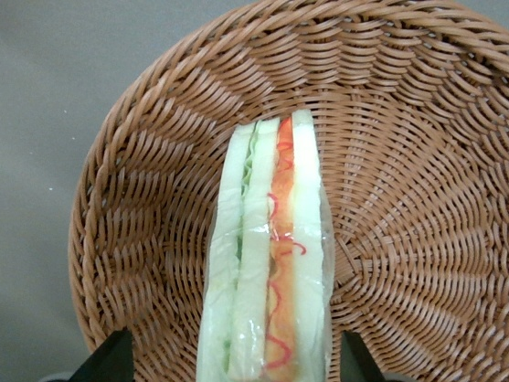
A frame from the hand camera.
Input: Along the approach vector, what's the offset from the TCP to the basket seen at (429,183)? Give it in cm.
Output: 6.7 centimeters.
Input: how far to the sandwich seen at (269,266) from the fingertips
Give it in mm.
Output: 41 millimeters.
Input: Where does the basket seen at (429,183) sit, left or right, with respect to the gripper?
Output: Right.
